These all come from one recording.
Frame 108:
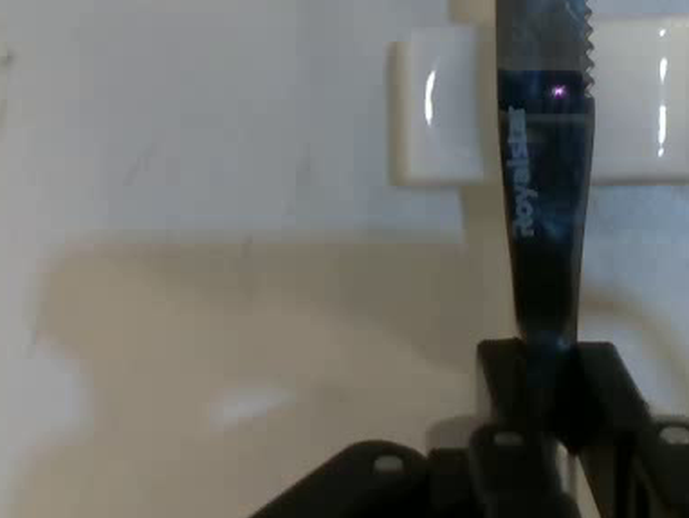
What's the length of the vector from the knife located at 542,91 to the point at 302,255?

The distance is about 77 millimeters.

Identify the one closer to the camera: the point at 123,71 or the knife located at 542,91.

I'd say the knife located at 542,91.

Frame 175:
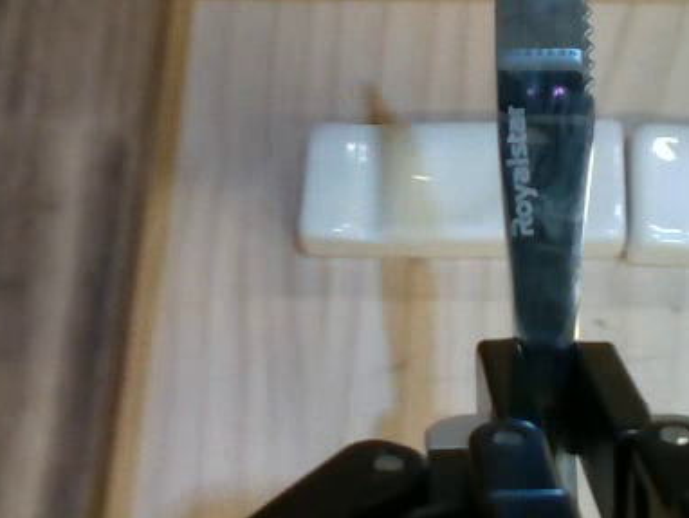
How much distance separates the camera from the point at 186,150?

Roughly 389 millimeters from the viewpoint.

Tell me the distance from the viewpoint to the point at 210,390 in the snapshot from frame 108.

That's 234 millimeters.

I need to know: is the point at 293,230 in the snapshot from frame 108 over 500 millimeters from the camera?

nope

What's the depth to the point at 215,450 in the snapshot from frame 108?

235 millimeters.

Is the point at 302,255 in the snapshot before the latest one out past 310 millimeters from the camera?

nope

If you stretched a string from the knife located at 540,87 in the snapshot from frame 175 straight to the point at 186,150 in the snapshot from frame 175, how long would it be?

Approximately 236 millimeters.

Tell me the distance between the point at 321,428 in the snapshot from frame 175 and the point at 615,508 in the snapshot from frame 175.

Somewhere around 221 millimeters.

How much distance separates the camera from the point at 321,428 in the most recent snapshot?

Roughly 362 millimeters from the viewpoint.

